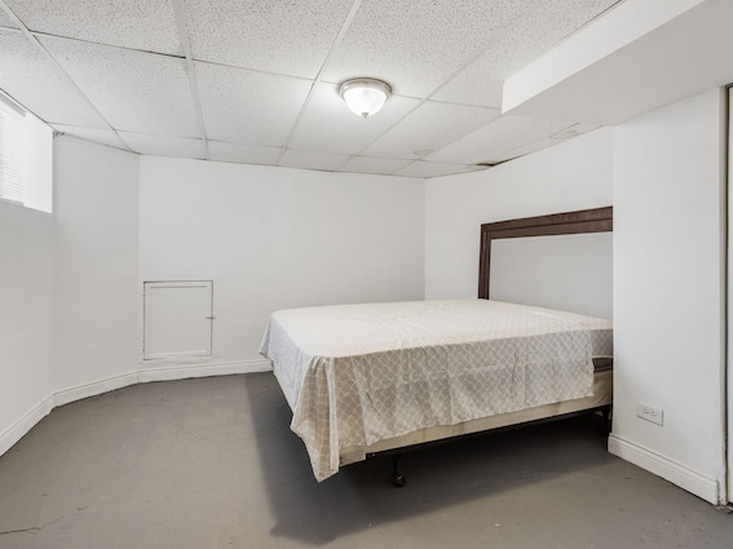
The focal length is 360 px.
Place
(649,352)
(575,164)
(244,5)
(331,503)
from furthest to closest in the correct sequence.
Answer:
(575,164) > (649,352) > (331,503) > (244,5)

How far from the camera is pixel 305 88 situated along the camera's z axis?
7.29 feet

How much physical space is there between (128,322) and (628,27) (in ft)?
13.9

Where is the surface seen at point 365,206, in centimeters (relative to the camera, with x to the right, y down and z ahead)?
(-3, -85, 446)

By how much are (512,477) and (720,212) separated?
178 centimetres

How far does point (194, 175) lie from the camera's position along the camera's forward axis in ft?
12.3

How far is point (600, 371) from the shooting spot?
2537mm

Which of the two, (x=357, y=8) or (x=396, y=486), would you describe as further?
(x=396, y=486)

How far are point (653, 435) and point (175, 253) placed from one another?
417 cm

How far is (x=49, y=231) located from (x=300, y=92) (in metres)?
2.33

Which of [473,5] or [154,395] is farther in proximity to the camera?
[154,395]

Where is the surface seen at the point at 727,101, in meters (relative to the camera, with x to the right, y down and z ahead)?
(1.82, -0.88, 1.90)

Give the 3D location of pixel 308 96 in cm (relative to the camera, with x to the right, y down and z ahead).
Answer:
(-38, -116, 233)

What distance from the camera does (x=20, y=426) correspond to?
2.37 meters

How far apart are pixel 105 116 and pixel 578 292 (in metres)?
3.95

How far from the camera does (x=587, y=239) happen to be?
300cm

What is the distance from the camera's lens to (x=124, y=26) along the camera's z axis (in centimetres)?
157

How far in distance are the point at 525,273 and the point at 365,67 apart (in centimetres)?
250

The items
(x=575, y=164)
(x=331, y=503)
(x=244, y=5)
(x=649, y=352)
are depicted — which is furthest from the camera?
(x=575, y=164)

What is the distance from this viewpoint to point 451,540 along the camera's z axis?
5.29ft

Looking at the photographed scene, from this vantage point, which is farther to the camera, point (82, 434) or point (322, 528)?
point (82, 434)

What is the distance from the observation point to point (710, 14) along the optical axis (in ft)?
4.45

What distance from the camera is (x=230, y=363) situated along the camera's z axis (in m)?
3.90
